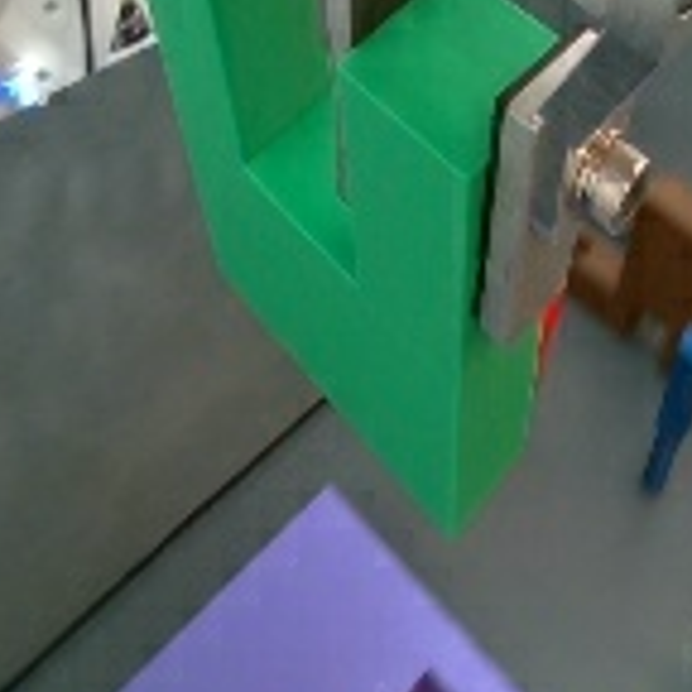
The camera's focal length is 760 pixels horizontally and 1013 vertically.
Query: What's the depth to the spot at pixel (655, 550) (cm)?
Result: 47.0 cm
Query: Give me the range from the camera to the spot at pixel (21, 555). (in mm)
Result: 424 mm
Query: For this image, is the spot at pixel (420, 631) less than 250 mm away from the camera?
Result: no
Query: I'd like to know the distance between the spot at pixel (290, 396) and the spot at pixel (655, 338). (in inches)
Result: 11.3 in
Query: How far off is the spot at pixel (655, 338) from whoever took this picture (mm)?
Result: 574 mm
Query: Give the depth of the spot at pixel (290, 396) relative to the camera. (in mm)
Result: 520 mm
